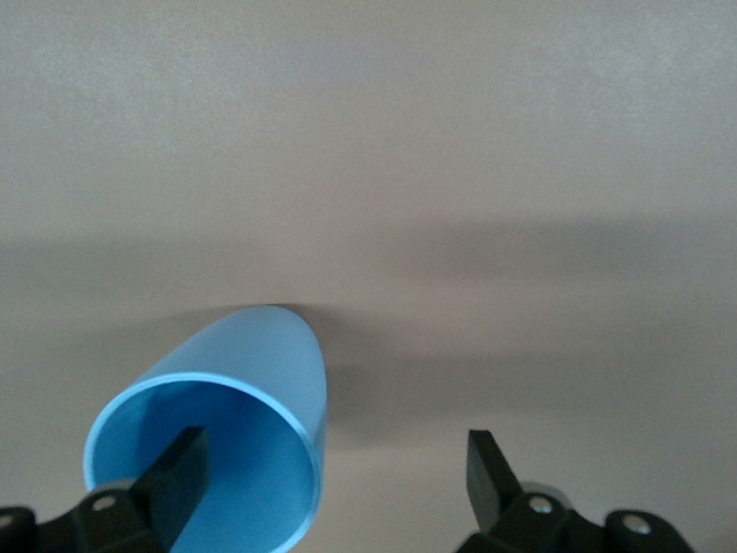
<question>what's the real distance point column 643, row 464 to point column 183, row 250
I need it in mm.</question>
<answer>295 mm</answer>
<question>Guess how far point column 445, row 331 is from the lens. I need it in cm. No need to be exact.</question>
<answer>24 cm</answer>
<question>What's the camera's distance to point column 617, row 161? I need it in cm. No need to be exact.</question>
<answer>22 cm</answer>
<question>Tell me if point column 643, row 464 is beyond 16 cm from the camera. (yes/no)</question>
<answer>yes</answer>
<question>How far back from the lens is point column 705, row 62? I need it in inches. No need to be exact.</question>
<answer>8 in</answer>
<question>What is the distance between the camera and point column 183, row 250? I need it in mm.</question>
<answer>232 mm</answer>
